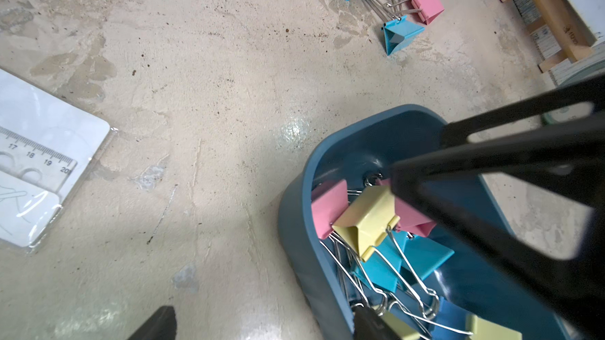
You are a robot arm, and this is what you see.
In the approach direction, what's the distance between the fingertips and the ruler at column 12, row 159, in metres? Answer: 0.059 metres more.
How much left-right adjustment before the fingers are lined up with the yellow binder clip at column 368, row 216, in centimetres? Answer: It's 6.9 centimetres right.
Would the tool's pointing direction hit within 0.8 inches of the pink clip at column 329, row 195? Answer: No
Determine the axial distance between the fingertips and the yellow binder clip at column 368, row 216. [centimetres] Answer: I'd say 7.6 centimetres.
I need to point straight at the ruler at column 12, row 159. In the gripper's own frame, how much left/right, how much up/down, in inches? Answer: Shift 5.7 inches left and 1.7 inches up.
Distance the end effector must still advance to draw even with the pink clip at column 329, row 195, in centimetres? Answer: 9.2 centimetres forward.
